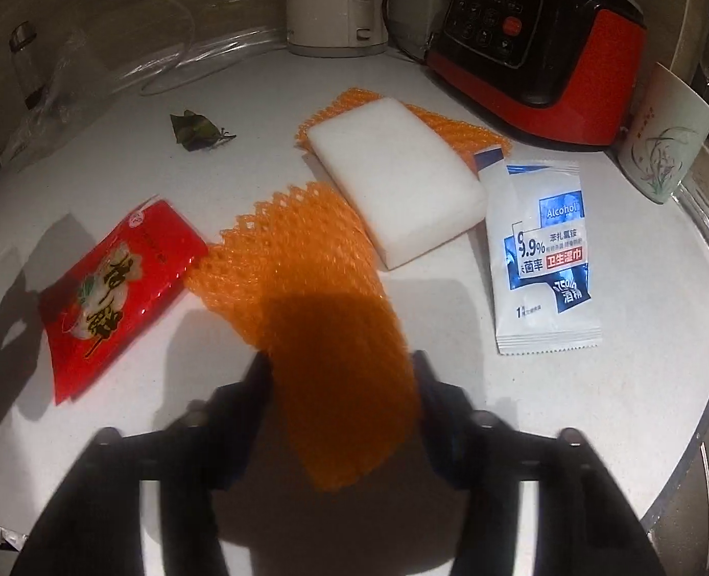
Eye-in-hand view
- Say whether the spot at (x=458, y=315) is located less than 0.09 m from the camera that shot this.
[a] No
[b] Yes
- a
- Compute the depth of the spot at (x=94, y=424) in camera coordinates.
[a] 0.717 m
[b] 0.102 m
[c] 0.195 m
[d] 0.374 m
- b
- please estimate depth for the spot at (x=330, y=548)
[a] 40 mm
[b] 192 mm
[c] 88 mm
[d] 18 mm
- c
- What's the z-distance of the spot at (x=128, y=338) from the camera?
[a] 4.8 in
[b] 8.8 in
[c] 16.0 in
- a
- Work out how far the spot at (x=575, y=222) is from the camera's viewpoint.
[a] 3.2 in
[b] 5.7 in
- b
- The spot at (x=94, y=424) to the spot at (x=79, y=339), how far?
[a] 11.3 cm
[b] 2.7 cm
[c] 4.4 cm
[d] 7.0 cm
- c
